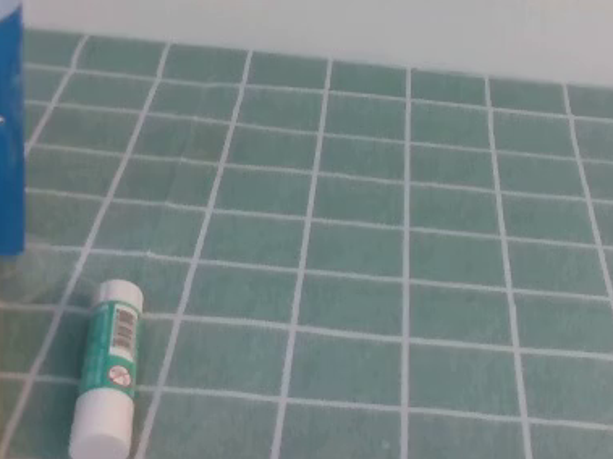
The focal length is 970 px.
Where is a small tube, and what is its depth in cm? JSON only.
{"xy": [104, 408], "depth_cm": 33.7}
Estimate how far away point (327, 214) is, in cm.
46.8
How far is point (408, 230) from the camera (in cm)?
46.8
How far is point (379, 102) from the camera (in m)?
0.557
